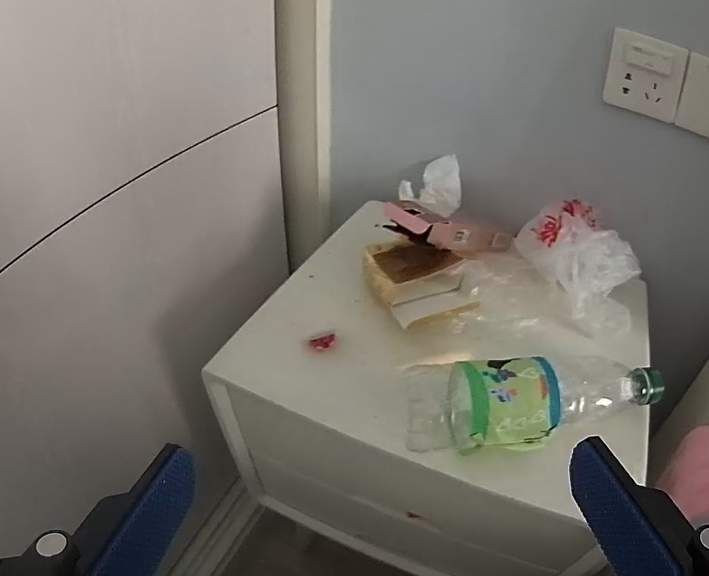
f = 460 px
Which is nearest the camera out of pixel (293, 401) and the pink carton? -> pixel (293, 401)
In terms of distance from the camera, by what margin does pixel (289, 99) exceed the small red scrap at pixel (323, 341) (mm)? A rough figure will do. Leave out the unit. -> 153
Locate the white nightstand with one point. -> (310, 384)
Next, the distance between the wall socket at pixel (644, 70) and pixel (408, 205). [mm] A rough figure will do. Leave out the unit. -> 290
